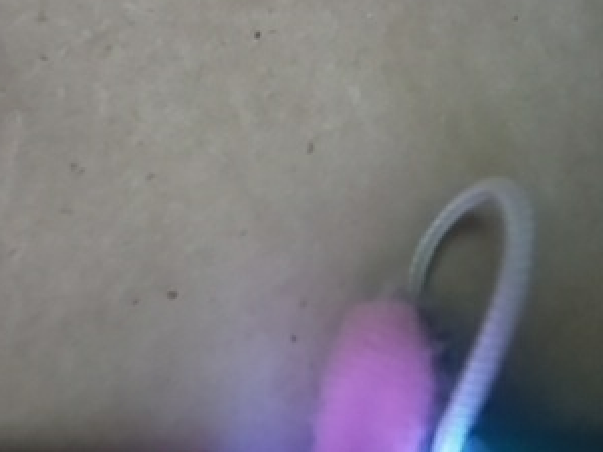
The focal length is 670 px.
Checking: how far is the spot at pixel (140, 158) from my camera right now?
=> 7.0 centimeters.
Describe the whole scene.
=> A close, blurry view shows a plain tan surface scattered with small dark specks. Near the bottom is a fuzzy pink item, with a pale cord curving in a loop beside it. A bluish glow lights the lower edge of the picture.
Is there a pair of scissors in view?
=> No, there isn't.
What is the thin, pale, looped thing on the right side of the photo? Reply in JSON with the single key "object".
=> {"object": "cord"}
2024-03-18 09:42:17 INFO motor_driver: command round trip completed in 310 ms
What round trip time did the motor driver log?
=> The motor driver logged a round trip time of 310 ms.
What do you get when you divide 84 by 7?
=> Dividing 84 by 7 gives 12.
